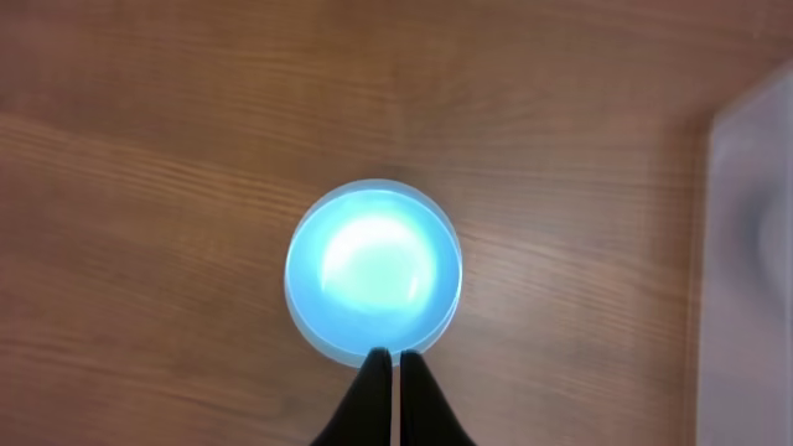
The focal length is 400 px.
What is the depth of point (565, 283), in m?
0.311
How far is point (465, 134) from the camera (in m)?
0.339
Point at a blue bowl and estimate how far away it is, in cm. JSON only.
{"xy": [373, 276], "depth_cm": 31.7}
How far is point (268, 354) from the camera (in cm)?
31.0
